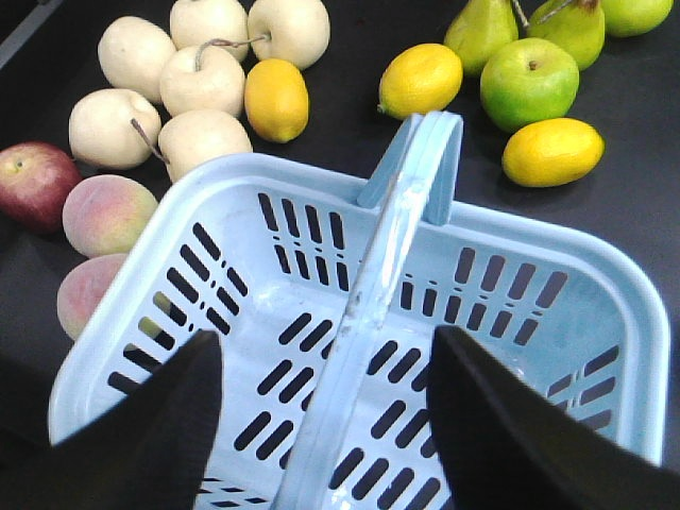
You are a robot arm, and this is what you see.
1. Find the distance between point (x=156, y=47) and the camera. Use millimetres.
Roughly 522 millimetres.
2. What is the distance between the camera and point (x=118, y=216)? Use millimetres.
Maybe 433 millimetres.
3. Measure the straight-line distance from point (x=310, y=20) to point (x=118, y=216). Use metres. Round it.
About 0.27 metres, straight-line.
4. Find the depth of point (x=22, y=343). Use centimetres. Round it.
45 centimetres or so.
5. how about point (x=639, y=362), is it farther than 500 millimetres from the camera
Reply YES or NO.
NO
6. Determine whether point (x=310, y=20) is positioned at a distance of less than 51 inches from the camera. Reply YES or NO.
YES
